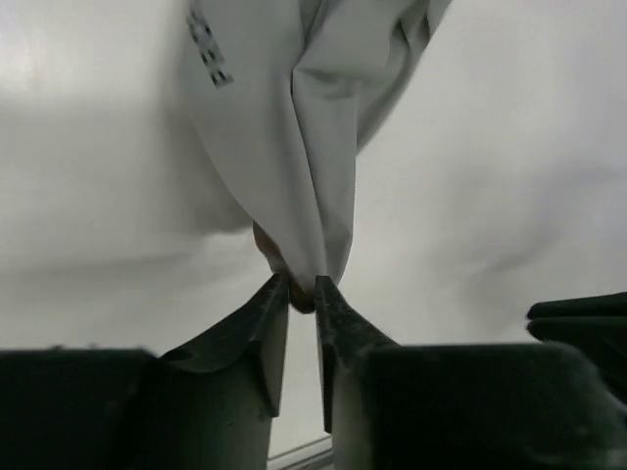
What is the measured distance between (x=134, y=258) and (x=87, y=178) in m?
0.038

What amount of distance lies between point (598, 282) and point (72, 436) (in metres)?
0.501

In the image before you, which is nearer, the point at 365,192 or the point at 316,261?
the point at 316,261

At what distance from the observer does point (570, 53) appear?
0.273m

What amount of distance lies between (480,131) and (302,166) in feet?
0.515

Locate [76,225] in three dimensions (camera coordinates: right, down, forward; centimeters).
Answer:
(-9.6, -0.6, 15.2)

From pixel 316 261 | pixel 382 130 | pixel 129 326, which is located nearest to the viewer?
pixel 316 261

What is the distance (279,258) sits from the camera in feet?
0.497

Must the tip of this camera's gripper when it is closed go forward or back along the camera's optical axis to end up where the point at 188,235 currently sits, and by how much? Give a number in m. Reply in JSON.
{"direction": "forward", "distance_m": 0.026}

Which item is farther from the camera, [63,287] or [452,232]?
[452,232]

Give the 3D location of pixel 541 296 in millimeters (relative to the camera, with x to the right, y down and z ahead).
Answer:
(211, 52, 356)

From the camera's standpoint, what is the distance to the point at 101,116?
0.477ft

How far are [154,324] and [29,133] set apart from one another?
93 millimetres

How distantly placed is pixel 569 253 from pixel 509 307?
9.0 centimetres

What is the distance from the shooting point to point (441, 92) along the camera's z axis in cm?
22.6

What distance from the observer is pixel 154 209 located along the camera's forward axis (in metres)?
0.165

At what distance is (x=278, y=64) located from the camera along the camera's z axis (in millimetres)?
150

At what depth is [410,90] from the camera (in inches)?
8.44

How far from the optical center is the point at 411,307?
268 mm

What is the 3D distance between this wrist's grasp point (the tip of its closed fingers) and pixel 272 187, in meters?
0.039

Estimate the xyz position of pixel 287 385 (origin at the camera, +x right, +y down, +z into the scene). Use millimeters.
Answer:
(-17, 87, 230)

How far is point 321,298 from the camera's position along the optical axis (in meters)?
0.114

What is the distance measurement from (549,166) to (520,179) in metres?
0.035

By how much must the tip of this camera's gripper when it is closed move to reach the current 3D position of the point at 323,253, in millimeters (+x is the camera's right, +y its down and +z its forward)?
(9, -11, 4)

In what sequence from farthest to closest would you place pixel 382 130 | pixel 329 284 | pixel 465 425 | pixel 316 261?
pixel 382 130 > pixel 316 261 > pixel 329 284 > pixel 465 425

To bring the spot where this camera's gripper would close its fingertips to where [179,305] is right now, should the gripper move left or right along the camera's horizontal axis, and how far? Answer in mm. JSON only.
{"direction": "left", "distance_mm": 59}
